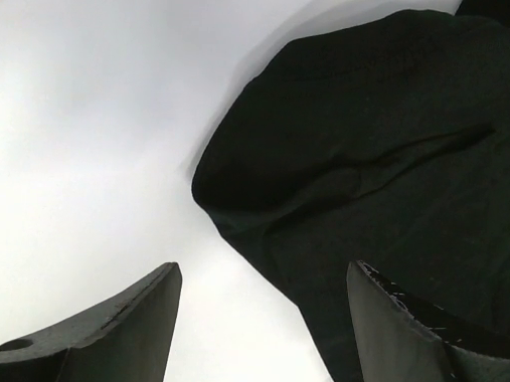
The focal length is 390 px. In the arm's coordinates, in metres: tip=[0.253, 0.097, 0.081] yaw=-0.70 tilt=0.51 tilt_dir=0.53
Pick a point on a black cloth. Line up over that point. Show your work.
Black cloth: at (407, 143)
Where the gripper would land: (244, 220)
Gap right in the image ≈ 0.085 m
Gap up in the image ≈ 0.034 m
Image right, in the arm's axes = (cos(yaw), sin(yaw)) = (cos(-0.70), sin(-0.70)) = (0.765, -0.644)
Image up, in the arm's axes = (-sin(yaw), cos(yaw)) = (0.644, 0.765)
Move = gap right × image right + gap up × image up = 0.085 × (0.765, -0.644) + 0.034 × (0.644, 0.765) = (0.087, -0.029) m
Target = tip + move = (0.253, 0.097) + (0.087, -0.029) = (0.340, 0.068) m
Distance to move = √(0.087² + (-0.029)²) = 0.092 m
Lined up already (within 0.02 m)? 0.092 ≥ 0.02, so no
